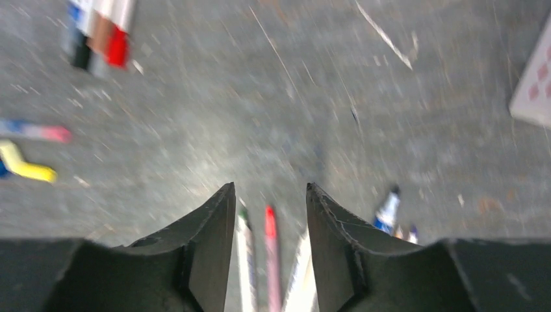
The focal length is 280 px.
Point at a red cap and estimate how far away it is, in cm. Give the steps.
Pixel: (270, 218)
Edge pixels: (268, 205), (271, 237)
Span in the image = √((271 - 268)² + (237 - 205)²) = 32 px
Actual span ≈ 2.9 cm
Depth = focal length · actual span / span in the image = 280 · 2.9 / 32 = 25.4 cm
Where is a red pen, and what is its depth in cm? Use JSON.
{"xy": [272, 256], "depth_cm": 26.2}
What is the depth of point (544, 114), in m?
0.22
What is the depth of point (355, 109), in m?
0.24
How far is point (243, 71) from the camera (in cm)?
24.8
